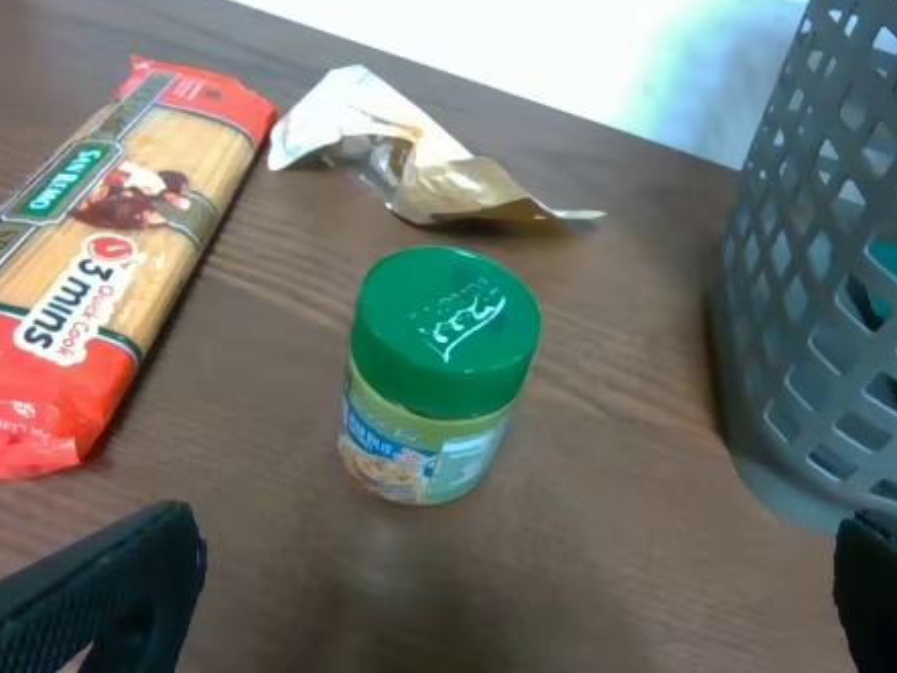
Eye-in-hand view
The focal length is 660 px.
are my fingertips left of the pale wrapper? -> no
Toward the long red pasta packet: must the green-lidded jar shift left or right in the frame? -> left
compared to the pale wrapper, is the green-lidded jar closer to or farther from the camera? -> closer
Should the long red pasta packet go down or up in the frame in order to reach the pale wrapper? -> up
